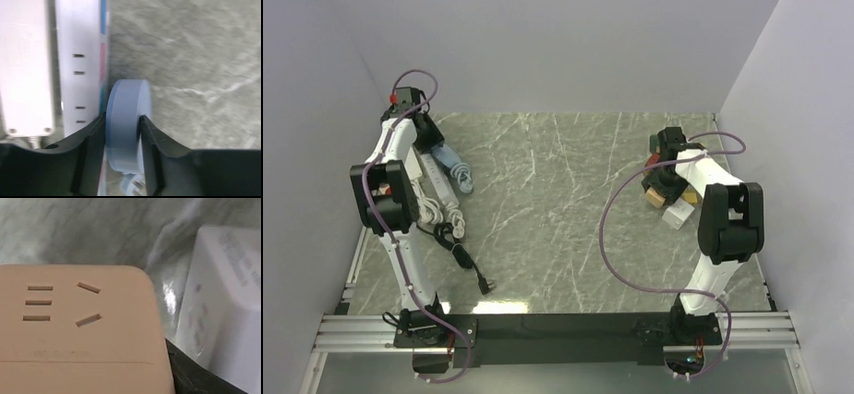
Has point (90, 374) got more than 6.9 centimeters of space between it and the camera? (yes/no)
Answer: yes
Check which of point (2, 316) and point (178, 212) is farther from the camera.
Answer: point (178, 212)
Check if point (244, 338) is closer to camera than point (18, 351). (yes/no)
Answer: no
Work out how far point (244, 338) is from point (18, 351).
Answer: approx. 6.6 centimeters
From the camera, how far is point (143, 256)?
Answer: approx. 17.1 centimeters
